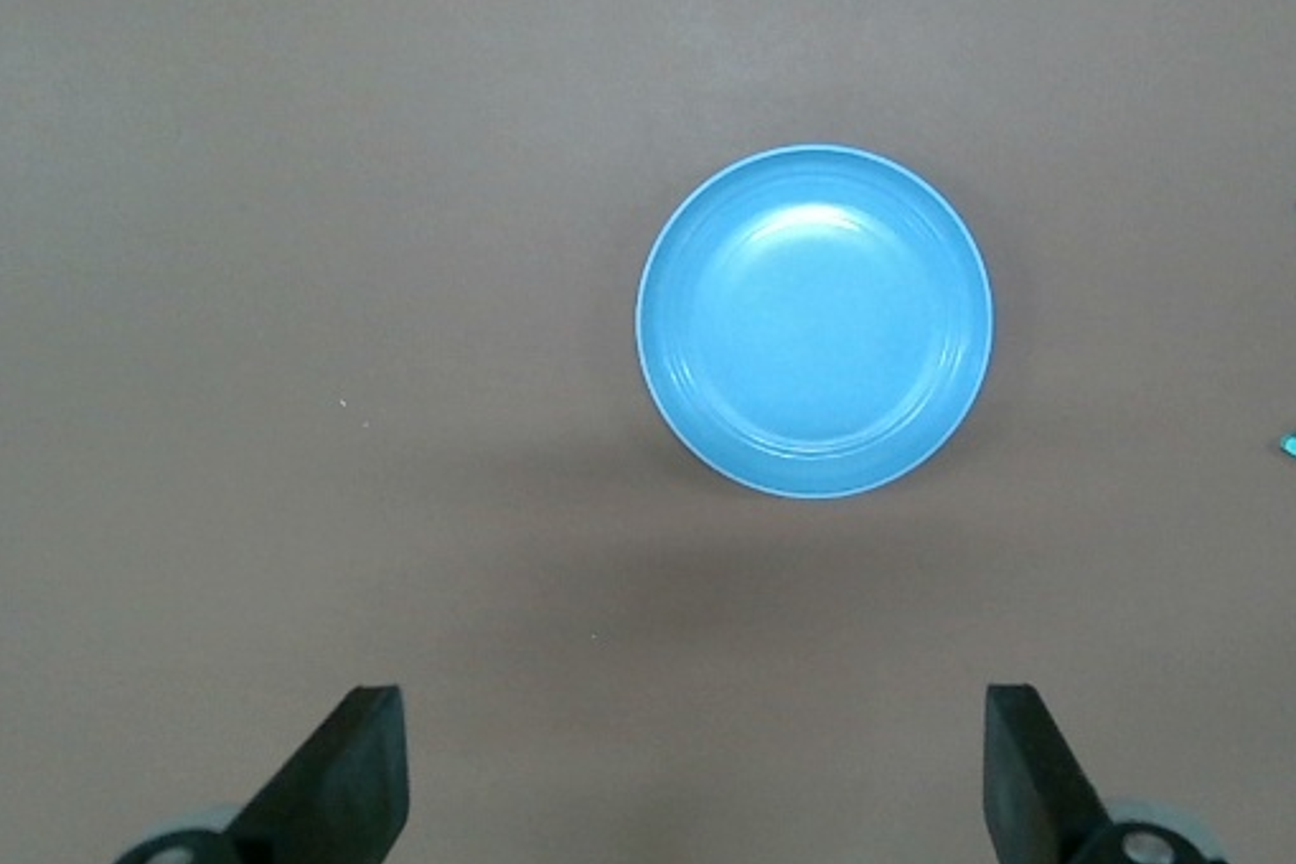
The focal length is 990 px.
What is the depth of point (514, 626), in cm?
59.2
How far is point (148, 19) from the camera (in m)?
0.548
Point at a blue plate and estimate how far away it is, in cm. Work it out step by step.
Pixel: (816, 318)
Opposite edges: (689, 445), (939, 196)
Size in pixels = √((939 - 689)² + (445 - 196)²) = 353 px
Real size ≈ 19.6 cm
Depth = focal length · real size / size in pixels = 990 · 19.6 / 353 = 55.0 cm
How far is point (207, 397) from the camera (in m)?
0.574
